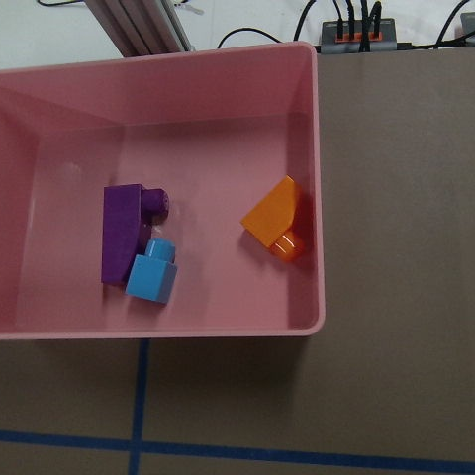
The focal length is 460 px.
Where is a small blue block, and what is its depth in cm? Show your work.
Location: (152, 276)
Opposite edges: (145, 299), (163, 239)
Span in the image = √((163 − 145)² + (299 − 239)²) = 63 px
Real span ≈ 5.8 cm
Depth = focal length × real span / span in the image = 460 × 5.8 / 63 = 42.3 cm
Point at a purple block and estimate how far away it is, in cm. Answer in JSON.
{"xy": [130, 205], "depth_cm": 43.9}
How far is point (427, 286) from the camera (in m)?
0.419
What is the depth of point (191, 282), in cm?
44.7
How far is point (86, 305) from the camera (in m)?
0.456
